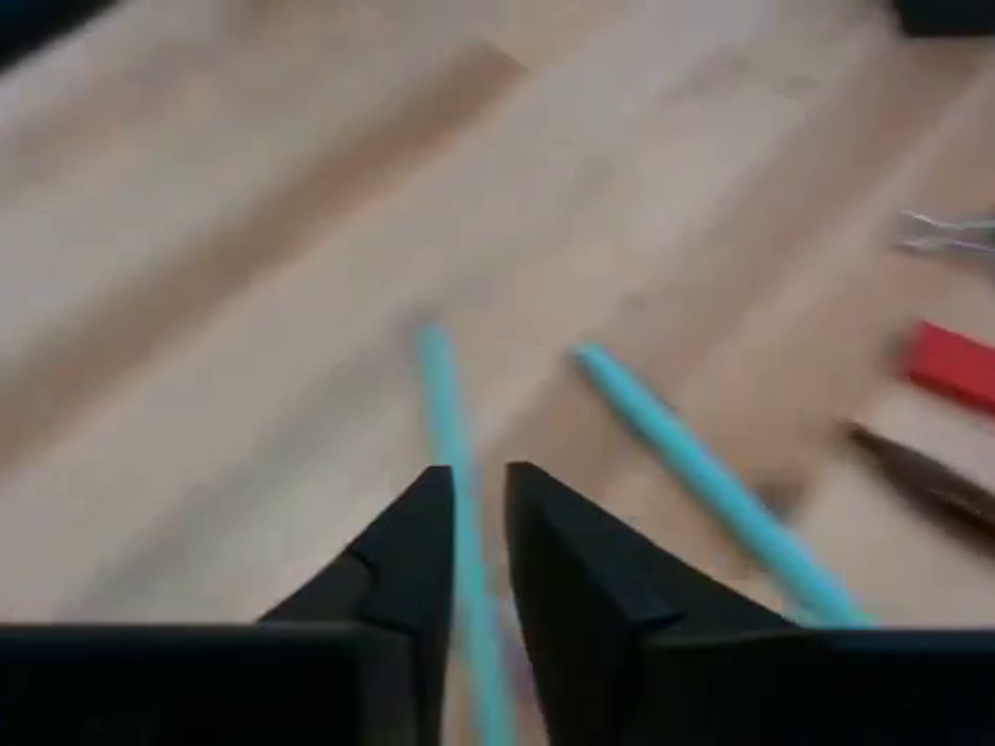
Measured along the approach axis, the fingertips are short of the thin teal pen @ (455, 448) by 3.8 inches.
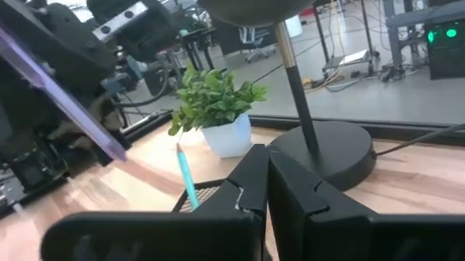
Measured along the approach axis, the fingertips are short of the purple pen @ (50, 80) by 1.7 inches.
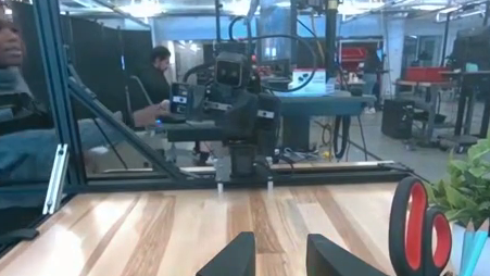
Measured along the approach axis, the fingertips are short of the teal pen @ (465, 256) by 4.6 inches.
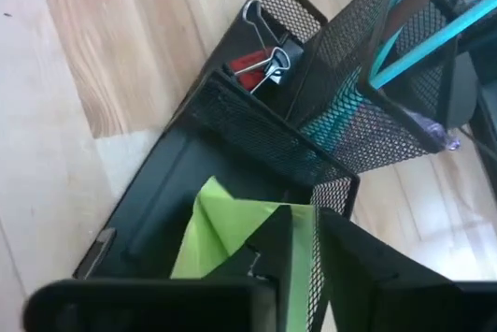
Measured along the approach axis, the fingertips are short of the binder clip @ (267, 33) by 5.9 inches.
